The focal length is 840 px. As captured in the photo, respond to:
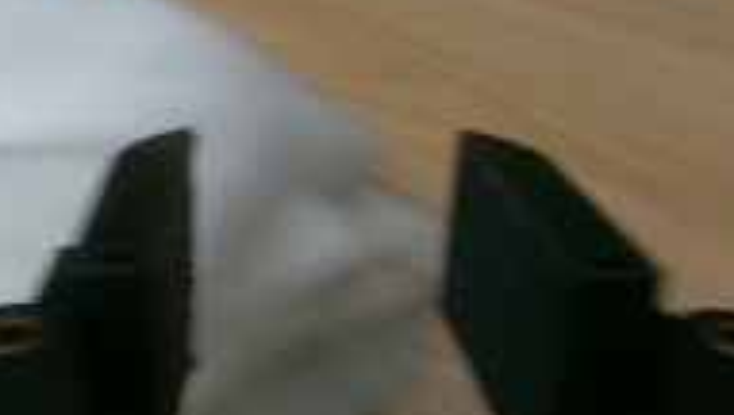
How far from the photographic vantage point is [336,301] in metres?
0.194

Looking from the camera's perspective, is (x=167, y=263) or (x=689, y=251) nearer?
(x=167, y=263)

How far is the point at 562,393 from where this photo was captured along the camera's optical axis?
3.16 inches

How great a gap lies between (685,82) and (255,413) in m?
0.152

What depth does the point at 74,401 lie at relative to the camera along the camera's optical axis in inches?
2.46

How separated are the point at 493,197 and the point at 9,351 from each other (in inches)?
2.08

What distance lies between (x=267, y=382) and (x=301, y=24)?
0.401 ft

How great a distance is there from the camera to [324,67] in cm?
24.9

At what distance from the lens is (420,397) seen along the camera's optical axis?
0.195 m

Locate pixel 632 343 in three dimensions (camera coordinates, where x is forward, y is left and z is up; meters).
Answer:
(0.079, -0.023, -0.012)

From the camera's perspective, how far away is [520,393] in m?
0.088

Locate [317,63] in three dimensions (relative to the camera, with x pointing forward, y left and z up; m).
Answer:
(0.250, 0.015, 0.043)

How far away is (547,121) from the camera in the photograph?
0.238 metres

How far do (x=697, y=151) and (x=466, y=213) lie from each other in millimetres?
149

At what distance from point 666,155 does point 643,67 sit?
0.031 m

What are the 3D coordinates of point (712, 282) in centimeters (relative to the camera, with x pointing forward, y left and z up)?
(21.2, -8.0, -1.7)

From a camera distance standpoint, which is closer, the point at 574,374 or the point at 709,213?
the point at 574,374

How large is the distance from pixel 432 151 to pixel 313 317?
2.58 inches

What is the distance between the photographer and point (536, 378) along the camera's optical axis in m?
0.084

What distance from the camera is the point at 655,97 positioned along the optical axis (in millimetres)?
242

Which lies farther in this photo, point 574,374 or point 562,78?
point 562,78
